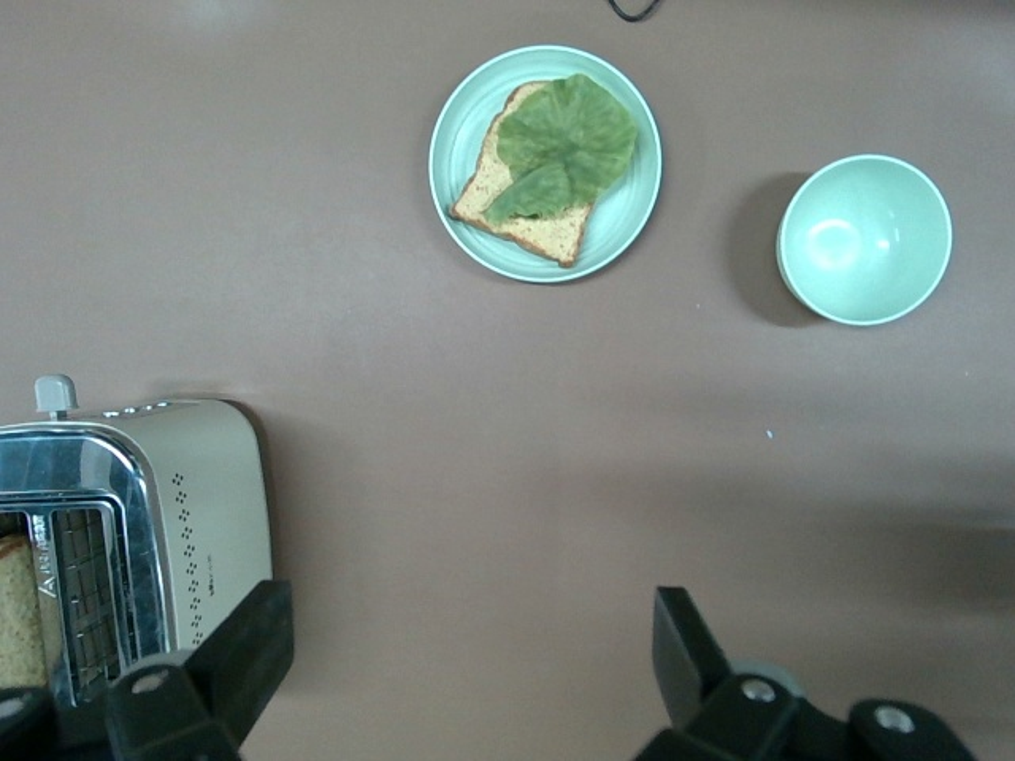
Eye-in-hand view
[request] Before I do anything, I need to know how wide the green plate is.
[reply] 7.9 in
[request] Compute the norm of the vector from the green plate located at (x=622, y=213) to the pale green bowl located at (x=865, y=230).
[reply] 8.2 in
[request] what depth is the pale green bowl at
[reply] 20.7 in
